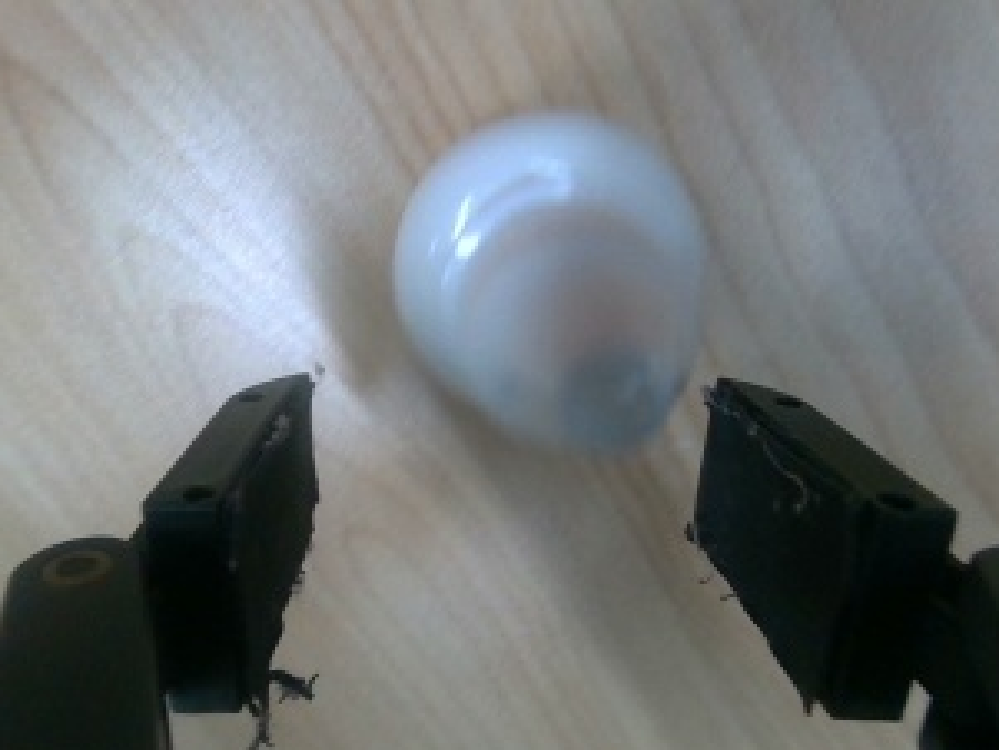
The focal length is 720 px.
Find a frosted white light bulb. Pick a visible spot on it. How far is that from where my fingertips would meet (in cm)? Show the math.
Where the fingertips would meet: at (494, 439), depth ≈ 11.2 cm
Frosted white light bulb: at (549, 283), depth ≈ 12.1 cm
Forward = object depth - fingertip depth = 12.1 - 11.2 = 0.9 cm
Right of the fingertips ≈ 1.0 cm
Down from the fingertips ≈ -2.6 cm
Straight-line distance = √(forward² + right² + down²) = √(0.9² + 1.0² + (-2.6)²) = 2.9 cm
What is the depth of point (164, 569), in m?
0.069
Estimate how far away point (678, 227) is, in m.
0.117
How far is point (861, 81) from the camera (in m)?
0.108
